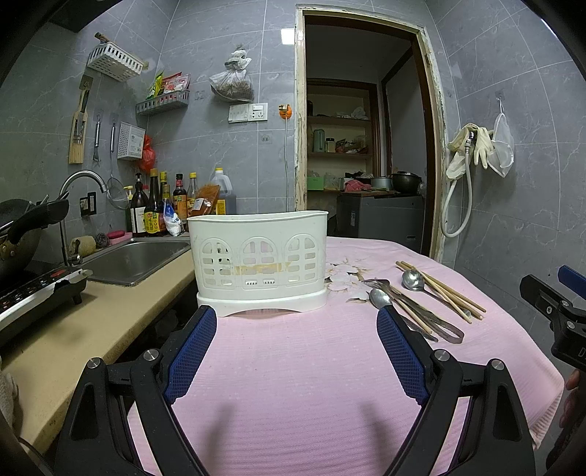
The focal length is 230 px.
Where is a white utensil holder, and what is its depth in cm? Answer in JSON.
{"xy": [258, 256], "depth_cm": 27.0}
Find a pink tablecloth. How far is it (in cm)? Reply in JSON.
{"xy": [293, 366], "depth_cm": 19.0}
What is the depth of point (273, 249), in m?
0.271
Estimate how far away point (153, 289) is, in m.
0.338
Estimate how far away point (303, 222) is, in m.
0.275
